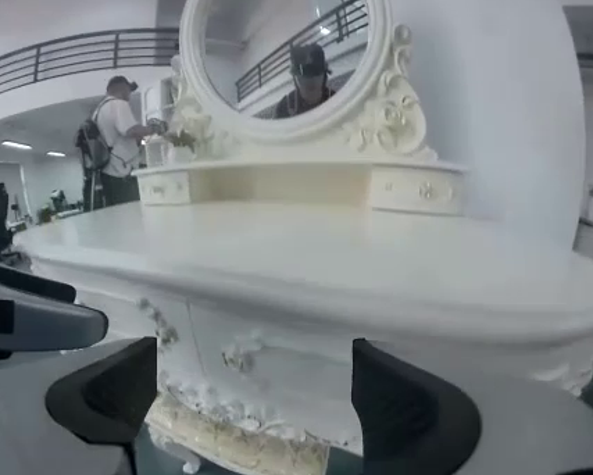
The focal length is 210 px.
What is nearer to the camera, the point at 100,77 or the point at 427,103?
the point at 427,103

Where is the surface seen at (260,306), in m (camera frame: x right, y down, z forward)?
(-0.020, 0.040, 0.117)

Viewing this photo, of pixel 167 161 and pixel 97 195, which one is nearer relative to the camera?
pixel 167 161

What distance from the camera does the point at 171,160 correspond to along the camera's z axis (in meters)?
0.434

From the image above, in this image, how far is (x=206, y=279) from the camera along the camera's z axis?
11.8 cm

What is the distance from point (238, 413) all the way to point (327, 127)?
52.9 cm

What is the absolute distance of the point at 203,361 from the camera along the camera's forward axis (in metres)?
0.167

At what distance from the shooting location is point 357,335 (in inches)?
4.42

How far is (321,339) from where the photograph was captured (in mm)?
124

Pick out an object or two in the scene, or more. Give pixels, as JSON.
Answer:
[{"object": "stool", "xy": [234, 436]}]

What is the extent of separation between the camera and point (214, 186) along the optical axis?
47.9cm

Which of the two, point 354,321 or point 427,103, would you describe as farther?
point 427,103

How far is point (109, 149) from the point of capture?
4.060ft

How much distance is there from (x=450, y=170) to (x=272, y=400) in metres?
0.435

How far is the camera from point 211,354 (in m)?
0.160

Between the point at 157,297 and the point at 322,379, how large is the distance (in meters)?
0.148

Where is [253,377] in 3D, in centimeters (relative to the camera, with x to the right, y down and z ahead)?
(-3.2, 11.6, 15.5)

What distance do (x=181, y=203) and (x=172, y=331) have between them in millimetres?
356
